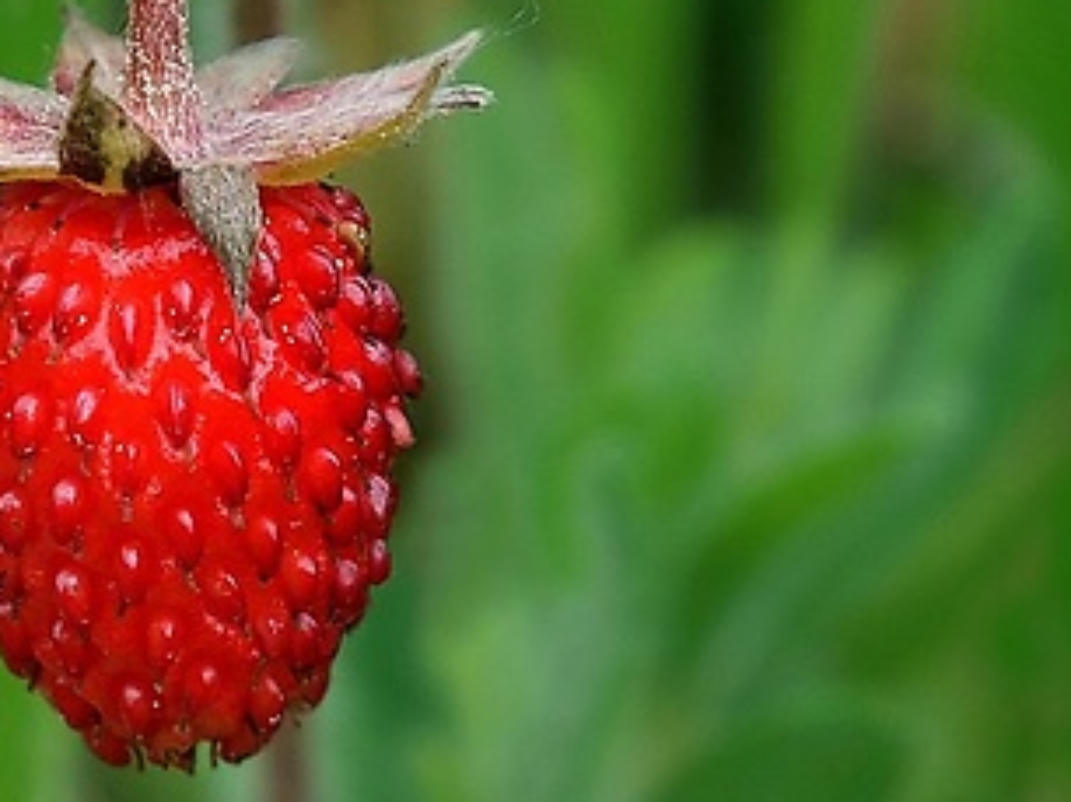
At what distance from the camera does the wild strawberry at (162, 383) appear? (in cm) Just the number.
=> 10.6
